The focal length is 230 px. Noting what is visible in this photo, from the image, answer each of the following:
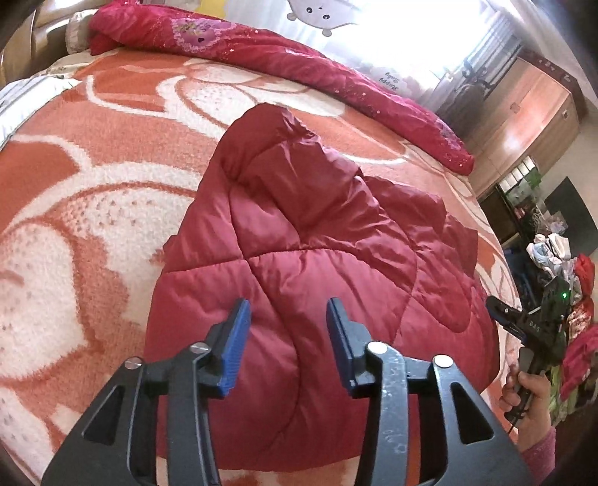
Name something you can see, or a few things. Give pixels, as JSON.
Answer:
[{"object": "red quilted jacket", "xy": [310, 261]}, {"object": "patterned blanket", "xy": [75, 209]}]

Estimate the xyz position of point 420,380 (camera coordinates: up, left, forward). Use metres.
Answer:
(-0.048, -0.047, 0.061)

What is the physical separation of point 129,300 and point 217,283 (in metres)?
0.12

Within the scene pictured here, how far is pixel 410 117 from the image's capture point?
718 mm

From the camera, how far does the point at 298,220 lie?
0.589ft

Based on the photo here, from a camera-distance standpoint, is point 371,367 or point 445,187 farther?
point 445,187

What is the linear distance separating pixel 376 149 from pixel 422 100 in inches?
42.71

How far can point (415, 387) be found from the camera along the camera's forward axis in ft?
0.20

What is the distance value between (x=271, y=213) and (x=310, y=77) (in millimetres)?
684

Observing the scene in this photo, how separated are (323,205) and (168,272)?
0.13m

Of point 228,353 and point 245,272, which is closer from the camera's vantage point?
point 228,353

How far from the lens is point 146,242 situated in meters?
0.21

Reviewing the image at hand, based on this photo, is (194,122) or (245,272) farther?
(194,122)

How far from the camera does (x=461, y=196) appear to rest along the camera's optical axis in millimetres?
695

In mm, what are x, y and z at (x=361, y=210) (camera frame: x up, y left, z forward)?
(31, -68, 200)

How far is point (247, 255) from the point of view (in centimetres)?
14.9

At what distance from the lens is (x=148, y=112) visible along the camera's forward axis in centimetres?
30.4

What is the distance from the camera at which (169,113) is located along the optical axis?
32.2 centimetres
